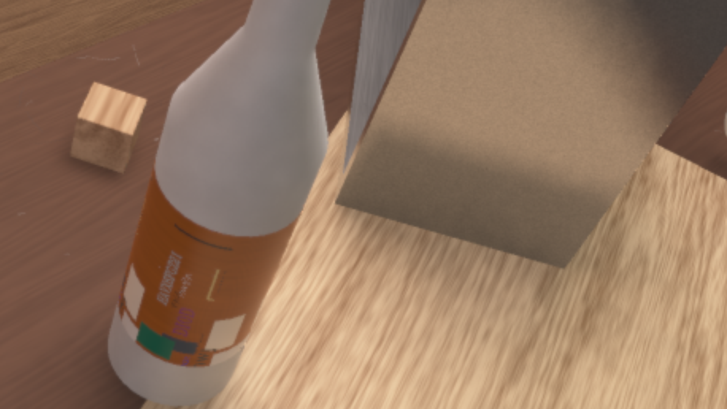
1. Need to know if the block located at (108, 127) is further from the camera than the bottle located at (232, 173).
(1) No
(2) Yes
(2) Yes
2. Find the real distance, not the image one, between the block located at (108, 127) and the bottle located at (232, 173).
(1) 24 cm
(2) 7 cm
(3) 15 cm
(4) 10 cm
(1) 24 cm
3. Does pixel (123, 311) lie farther from the camera than pixel (132, 203)?
(1) No
(2) Yes
(1) No
